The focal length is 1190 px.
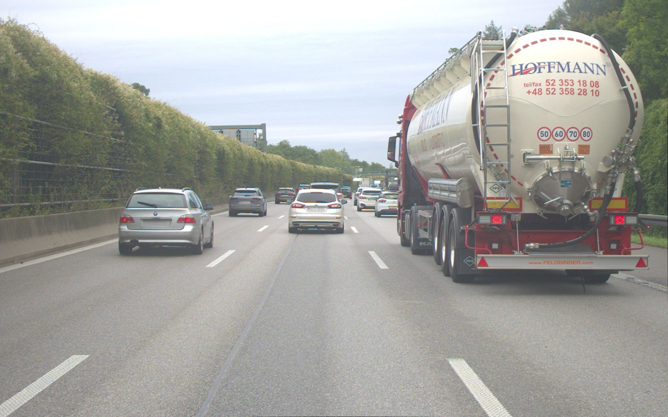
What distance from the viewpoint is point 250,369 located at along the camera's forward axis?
32.5 ft

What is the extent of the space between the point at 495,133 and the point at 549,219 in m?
2.77

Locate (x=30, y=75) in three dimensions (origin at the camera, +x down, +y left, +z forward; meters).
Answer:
(-2.82, 6.62, 26.22)

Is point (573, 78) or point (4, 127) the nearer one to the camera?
point (573, 78)

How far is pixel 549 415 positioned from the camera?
315 inches

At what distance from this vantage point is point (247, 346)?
449 inches

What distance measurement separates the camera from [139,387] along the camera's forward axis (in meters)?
8.98

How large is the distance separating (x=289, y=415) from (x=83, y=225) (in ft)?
74.7

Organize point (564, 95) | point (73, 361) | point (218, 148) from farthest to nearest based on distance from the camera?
1. point (218, 148)
2. point (564, 95)
3. point (73, 361)

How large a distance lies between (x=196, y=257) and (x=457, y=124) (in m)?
7.51

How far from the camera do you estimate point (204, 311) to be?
47.3ft

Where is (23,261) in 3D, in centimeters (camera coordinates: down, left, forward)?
(112, 608, 2351)

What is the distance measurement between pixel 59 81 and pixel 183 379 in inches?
835

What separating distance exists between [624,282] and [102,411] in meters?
9.62

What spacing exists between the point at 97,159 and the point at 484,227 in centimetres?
1978

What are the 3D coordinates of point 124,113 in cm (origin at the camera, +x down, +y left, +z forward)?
(-300, 690, 3963)

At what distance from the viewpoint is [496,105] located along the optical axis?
15.7 meters

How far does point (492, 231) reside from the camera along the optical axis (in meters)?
17.3

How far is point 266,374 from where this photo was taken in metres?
9.61

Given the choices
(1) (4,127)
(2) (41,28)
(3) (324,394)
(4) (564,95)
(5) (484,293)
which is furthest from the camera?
(2) (41,28)

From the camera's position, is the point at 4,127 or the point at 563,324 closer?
the point at 563,324

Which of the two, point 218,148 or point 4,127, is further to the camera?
point 218,148

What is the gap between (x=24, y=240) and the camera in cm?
2411
